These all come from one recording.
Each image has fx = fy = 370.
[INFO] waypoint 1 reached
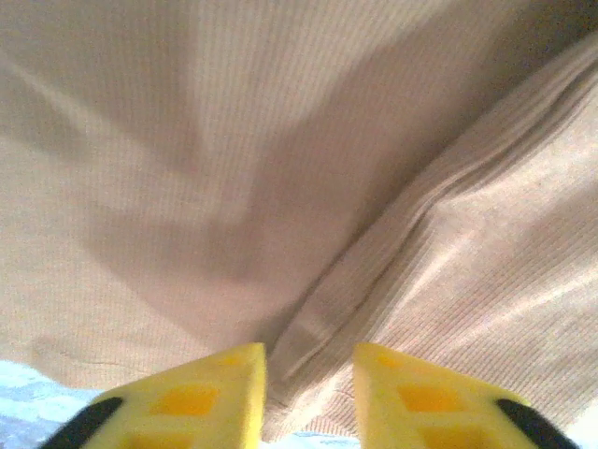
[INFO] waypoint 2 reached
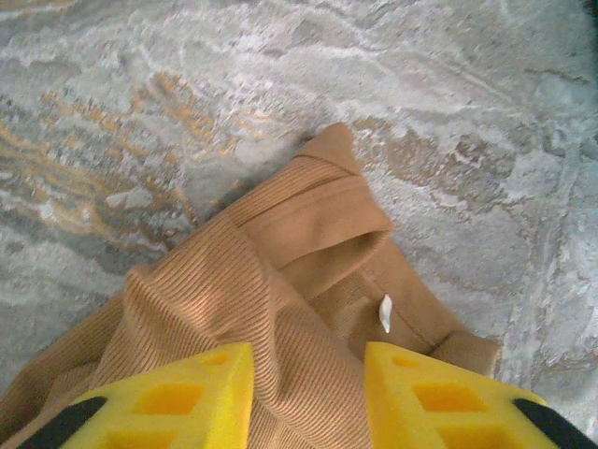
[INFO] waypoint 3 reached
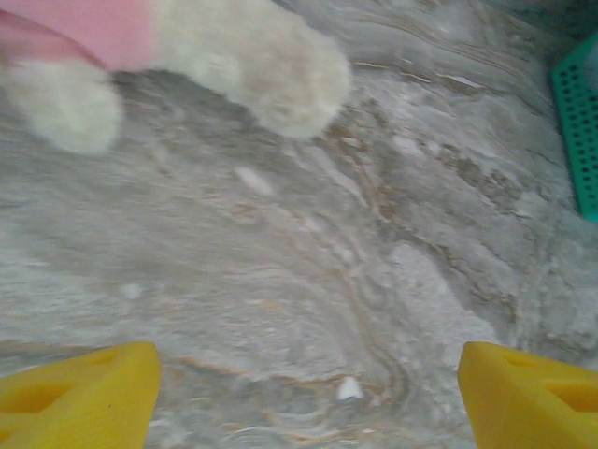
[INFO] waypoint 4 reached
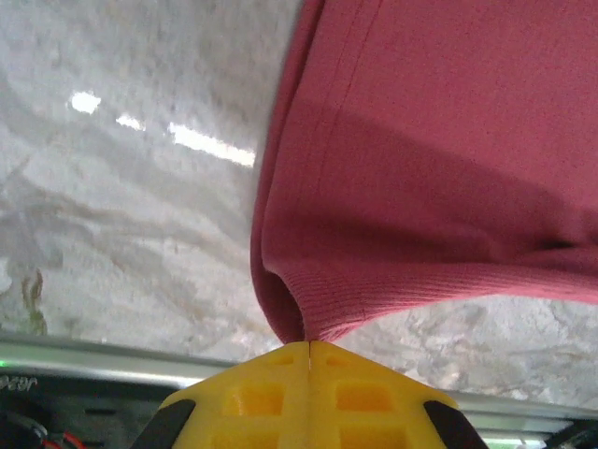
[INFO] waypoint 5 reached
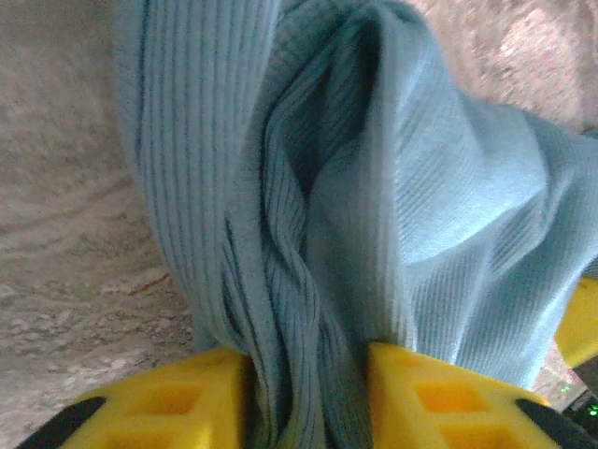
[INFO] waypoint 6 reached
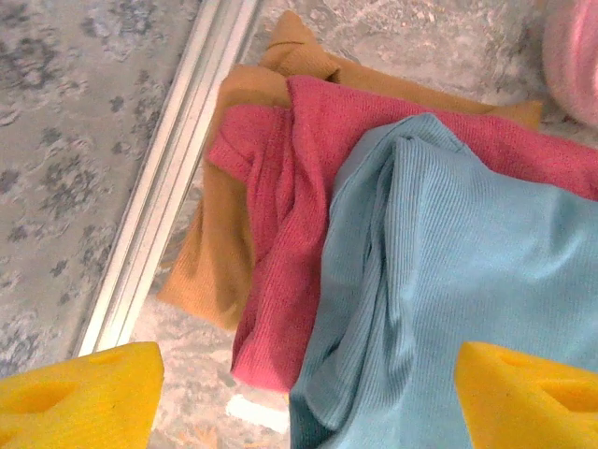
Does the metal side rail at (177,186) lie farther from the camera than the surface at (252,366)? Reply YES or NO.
YES.

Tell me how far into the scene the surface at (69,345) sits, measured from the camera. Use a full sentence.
The camera is separated from the surface at (69,345) by 292 millimeters.

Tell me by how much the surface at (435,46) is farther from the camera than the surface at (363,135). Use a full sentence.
Seen from the camera, the surface at (435,46) lies further off than the surface at (363,135) by about 62 millimeters.

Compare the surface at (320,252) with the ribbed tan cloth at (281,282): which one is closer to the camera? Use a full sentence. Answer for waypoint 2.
Of the two, the surface at (320,252) and the ribbed tan cloth at (281,282), the one nearest the camera is the ribbed tan cloth at (281,282).

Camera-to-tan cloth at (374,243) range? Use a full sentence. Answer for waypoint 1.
The range from the camera to the tan cloth at (374,243) is 100 millimeters.

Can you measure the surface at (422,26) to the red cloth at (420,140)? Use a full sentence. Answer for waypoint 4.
The distance of the surface at (422,26) from the red cloth at (420,140) is about 39 millimeters.

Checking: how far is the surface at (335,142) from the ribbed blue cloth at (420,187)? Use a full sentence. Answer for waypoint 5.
distance from the surface at (335,142) to the ribbed blue cloth at (420,187) is roughly 24 millimeters

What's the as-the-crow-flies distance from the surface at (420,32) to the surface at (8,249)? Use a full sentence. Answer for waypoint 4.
The actual distance between the surface at (420,32) and the surface at (8,249) is close to 169 millimeters.

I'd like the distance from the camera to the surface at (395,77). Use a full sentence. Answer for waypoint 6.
The surface at (395,77) sits 237 millimeters from the camera.

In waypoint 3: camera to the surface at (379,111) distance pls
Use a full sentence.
The camera sees the surface at (379,111) at a depth of 336 millimeters.

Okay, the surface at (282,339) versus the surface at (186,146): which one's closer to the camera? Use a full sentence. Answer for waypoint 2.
Of the surface at (282,339) and the surface at (186,146), the shallower in depth is the surface at (282,339).

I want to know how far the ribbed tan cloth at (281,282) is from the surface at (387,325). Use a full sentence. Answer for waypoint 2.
In the real scene, the ribbed tan cloth at (281,282) and the surface at (387,325) are separated by 78 millimeters, point to point.

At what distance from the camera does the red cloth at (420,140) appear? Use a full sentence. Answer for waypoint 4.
The red cloth at (420,140) lies at roughly 139 millimeters from the camera.

